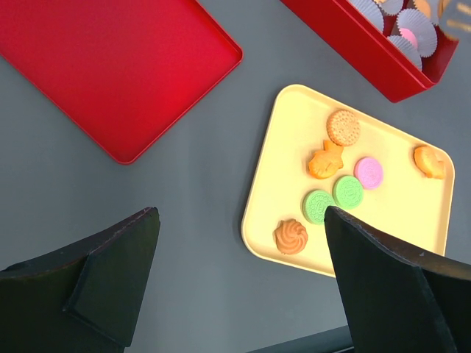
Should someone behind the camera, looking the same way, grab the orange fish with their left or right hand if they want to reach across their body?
left
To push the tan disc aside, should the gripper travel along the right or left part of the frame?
right
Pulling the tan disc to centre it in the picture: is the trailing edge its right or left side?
right
